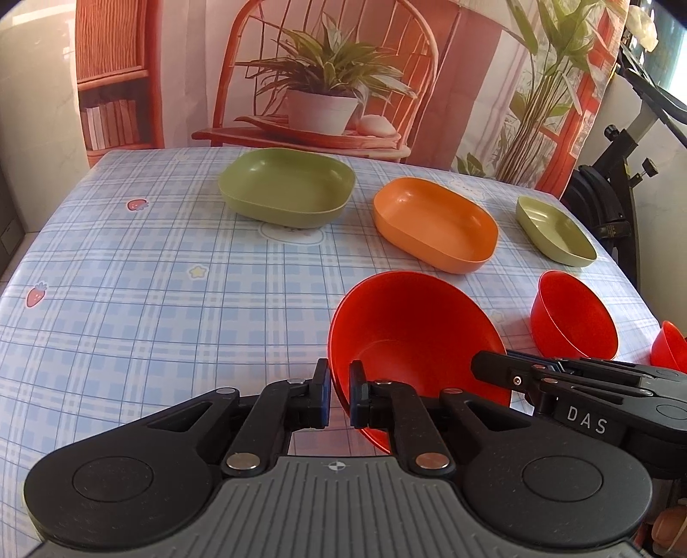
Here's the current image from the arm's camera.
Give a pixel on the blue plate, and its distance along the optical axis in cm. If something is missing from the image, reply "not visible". not visible
Find an orange plate and give the pixel. If something is missing from the image, reply "not visible". (434,223)
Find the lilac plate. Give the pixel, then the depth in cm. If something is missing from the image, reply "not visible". not visible
depth from camera for the surface at (426,140) Estimated at 66cm.
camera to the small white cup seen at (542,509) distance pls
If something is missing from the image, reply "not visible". not visible
